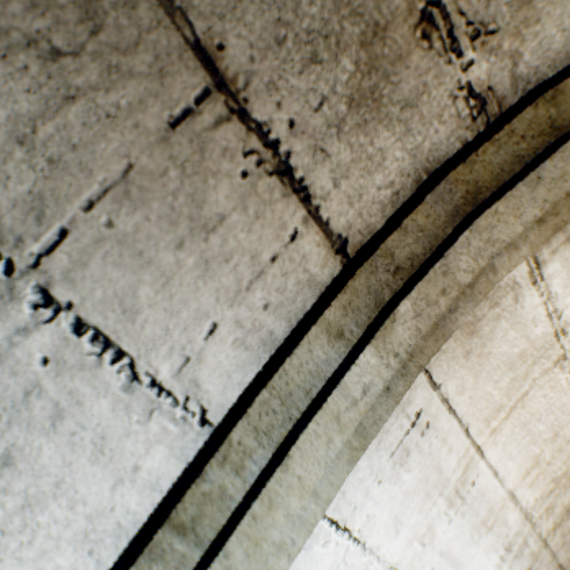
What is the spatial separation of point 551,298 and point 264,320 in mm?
694

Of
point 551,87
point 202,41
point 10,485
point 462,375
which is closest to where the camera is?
point 10,485

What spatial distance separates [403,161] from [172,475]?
0.59m

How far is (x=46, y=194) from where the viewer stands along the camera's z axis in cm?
60

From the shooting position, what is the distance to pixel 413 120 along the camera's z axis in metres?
0.84

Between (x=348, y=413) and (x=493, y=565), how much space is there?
0.86 metres

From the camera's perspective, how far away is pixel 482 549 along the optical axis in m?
1.24

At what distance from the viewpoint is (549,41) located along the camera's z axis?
85 cm

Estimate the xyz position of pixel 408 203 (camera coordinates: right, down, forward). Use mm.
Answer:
(205, -129, 862)

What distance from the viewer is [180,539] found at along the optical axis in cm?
68

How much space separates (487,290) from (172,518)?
679mm

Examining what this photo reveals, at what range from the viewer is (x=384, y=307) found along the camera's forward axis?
0.85m

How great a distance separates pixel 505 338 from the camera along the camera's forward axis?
1.10 m

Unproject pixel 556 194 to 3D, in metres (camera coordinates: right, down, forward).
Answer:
(0.48, -0.16, 0.91)

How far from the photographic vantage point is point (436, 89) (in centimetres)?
83

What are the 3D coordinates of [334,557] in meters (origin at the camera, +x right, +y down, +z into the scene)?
(0.09, 0.51, 0.92)

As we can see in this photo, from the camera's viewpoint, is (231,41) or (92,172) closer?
(92,172)

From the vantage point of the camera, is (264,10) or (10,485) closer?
(10,485)

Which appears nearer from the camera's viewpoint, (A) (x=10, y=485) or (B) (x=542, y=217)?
(A) (x=10, y=485)

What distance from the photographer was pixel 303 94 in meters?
0.74

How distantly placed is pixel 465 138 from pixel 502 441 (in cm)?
73

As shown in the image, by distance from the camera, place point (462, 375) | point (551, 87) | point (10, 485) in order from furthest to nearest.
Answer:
point (462, 375) → point (551, 87) → point (10, 485)

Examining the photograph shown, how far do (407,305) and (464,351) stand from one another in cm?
28
